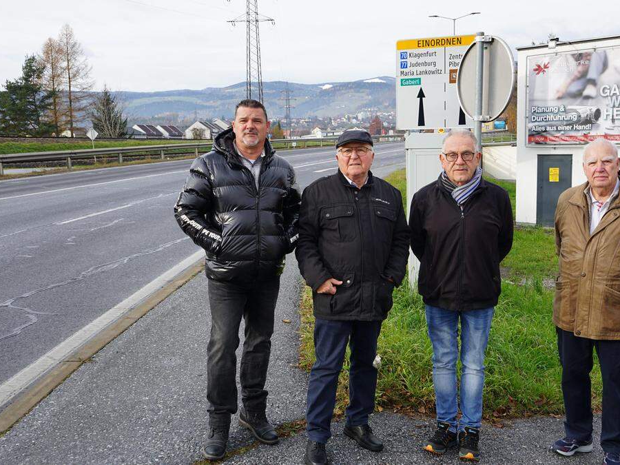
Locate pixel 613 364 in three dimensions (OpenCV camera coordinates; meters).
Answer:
(1.72, 0.75, 3.33)

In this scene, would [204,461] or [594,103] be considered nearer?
[204,461]

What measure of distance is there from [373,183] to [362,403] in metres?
1.33

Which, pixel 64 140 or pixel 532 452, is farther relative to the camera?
pixel 64 140

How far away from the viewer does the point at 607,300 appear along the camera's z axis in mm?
3285

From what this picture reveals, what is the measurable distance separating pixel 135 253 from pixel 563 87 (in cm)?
892

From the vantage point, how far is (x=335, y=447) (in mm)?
3577

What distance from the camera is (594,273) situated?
10.9 ft

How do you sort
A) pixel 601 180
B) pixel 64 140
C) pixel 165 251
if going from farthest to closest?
1. pixel 64 140
2. pixel 165 251
3. pixel 601 180

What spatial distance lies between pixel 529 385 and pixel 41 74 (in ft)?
197

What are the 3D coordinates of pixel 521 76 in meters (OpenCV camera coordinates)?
(4.54, -3.35, 12.69)

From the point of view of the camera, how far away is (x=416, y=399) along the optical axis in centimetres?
412

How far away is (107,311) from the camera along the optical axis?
6.28 metres

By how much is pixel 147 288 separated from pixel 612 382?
17.3ft

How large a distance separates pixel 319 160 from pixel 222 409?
28.8 metres

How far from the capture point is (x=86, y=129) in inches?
2244

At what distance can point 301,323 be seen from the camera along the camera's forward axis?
5.76 meters

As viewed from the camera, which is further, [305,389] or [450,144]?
[305,389]

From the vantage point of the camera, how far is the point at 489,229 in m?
3.54

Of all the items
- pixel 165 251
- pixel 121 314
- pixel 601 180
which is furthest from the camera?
pixel 165 251

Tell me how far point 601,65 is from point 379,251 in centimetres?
1013

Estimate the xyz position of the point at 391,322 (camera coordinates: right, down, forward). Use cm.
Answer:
(73, 81, 536)

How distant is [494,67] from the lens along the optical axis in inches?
197
